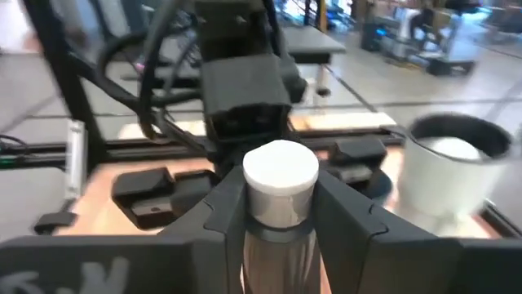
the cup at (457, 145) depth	30.8 centimetres
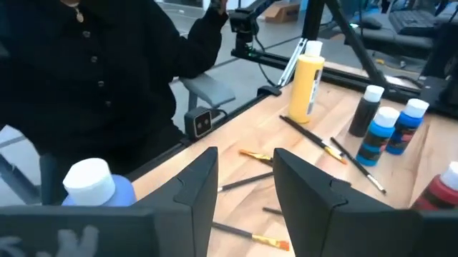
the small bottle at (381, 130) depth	35.2 centimetres
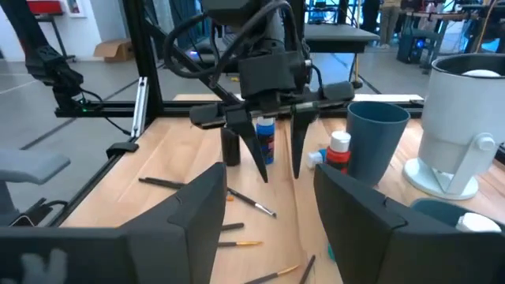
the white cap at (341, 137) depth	35.8 centimetres
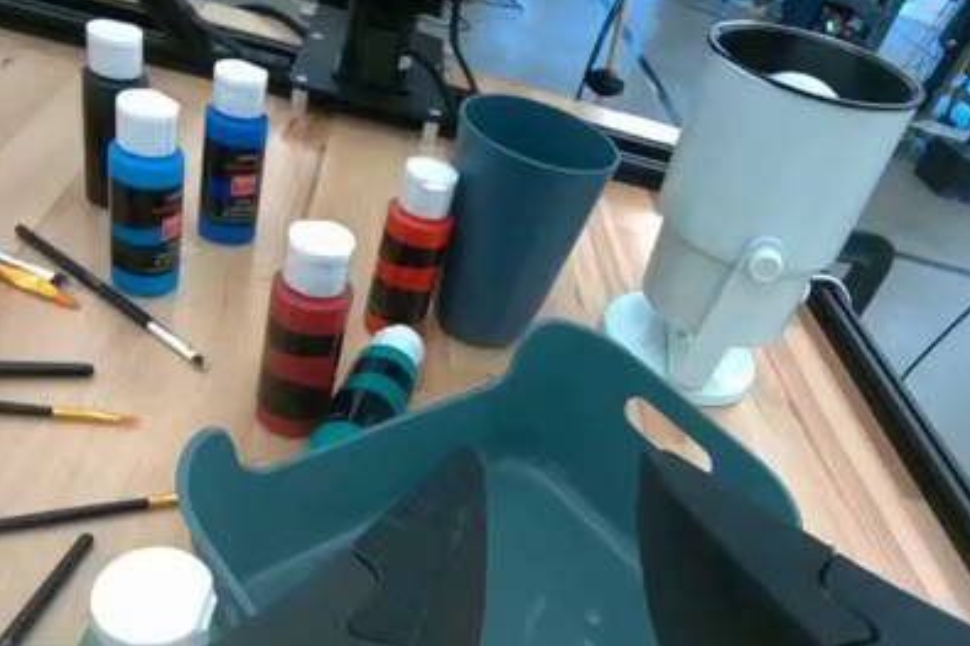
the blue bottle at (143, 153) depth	36.5 centimetres
